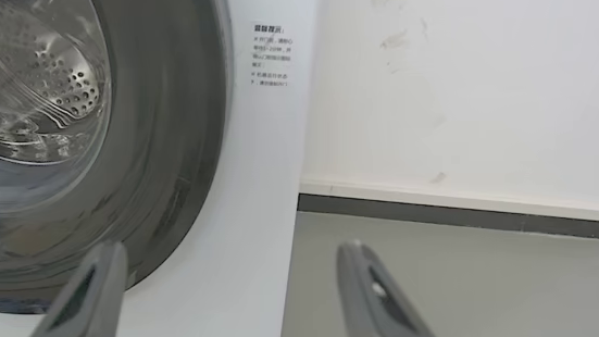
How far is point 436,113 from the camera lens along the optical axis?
3.523ft

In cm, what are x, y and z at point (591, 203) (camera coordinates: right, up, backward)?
(57.9, -7.4, -116.0)

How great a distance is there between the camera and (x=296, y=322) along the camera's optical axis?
0.86m

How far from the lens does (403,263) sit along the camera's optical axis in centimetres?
104.2

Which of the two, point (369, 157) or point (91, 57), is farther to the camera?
point (369, 157)

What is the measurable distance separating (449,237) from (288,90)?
0.80 meters

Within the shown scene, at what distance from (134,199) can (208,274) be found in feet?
0.43

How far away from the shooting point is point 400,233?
3.747 feet

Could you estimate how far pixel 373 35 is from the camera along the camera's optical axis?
1014mm

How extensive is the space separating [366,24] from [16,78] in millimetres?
668

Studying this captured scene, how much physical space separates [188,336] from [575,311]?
72.5cm

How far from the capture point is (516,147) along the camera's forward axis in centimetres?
110.6

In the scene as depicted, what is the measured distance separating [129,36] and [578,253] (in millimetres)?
1042

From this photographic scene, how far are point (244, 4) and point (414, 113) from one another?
71.5cm

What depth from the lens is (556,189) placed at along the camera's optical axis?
1.15 m

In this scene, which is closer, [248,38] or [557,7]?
[248,38]

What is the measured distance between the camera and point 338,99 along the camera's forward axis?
1.06 m

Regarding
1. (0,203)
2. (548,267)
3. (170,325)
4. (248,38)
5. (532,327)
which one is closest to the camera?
(248,38)

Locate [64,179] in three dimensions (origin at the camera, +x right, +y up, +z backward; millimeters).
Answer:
(-223, -9, -486)

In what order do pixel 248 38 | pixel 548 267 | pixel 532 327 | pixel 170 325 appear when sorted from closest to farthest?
pixel 248 38 < pixel 170 325 < pixel 532 327 < pixel 548 267

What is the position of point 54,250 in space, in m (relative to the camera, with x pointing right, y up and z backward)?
(-0.222, -0.073, -0.458)

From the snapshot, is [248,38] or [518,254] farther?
[518,254]

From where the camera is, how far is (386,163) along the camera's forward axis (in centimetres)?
111.9
